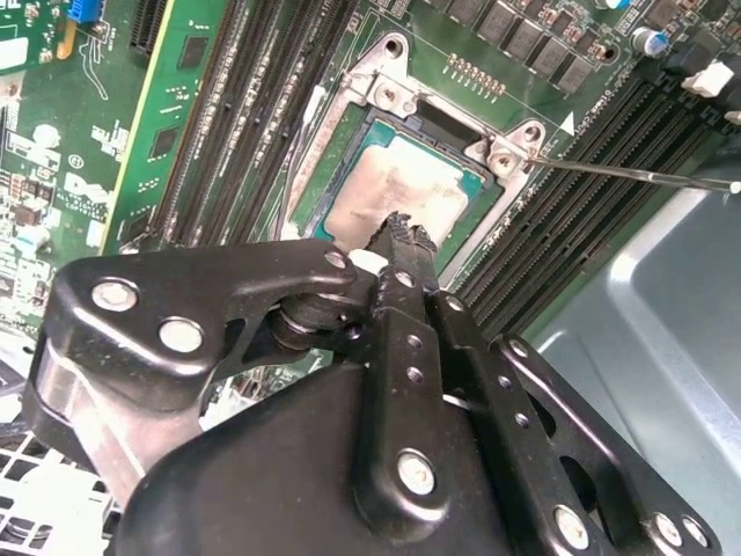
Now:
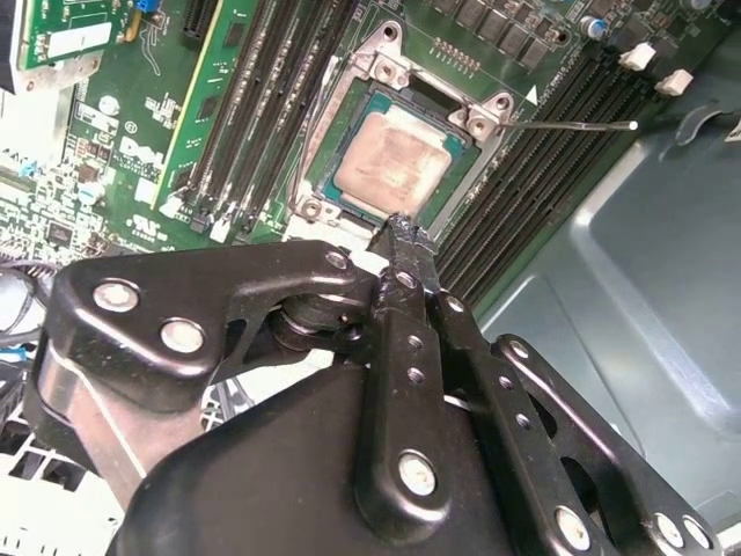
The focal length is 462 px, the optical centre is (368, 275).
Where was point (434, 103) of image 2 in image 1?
[448, 134]
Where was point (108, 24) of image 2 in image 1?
[22, 40]
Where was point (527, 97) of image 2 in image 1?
[562, 127]
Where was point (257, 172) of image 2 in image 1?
[232, 213]
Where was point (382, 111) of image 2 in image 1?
[384, 144]
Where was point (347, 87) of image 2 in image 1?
[340, 114]
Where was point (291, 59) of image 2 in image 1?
[269, 80]
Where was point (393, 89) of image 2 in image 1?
[396, 117]
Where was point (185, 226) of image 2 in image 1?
hidden
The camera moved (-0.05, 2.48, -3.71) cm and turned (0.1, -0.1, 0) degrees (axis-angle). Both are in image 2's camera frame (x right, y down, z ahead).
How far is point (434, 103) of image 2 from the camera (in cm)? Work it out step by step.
In image 1: (448, 134)
Lens distortion: small
With the camera's turn undone = (448, 134) rotated by (-0.1, 0.1, 0) degrees = (449, 135)
Disparity in y = 135 − 103 = 32 px
Pixels from centre = 135 − 275 = -140 px
Depth = (focal length × move down − pixels from centre × move ahead) / disparity = (462 × 2.48 − (-140) × (-3.71)) / 32 = (1145.76 − 519.4) / 32 = 626.36 / 32 = 19.6 cm
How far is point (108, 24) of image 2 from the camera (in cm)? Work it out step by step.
In image 1: (22, 40)
Lens distortion: small
With the camera's turn undone = (22, 40) rotated by (-0.1, 0.1, 0) degrees = (24, 41)
Disparity in x = 24 − 108 = -84 px
Pixels from centre = 24 − 368 = -344 px
Depth = (focal length × move right − pixels from centre × move ahead) / disparity = (462 × (-0.05) − (-344) × (-3.71)) / (-84) = (-23.1 − 1276.24) / (-84) = -1299.34 / (-84) = 15.5 cm
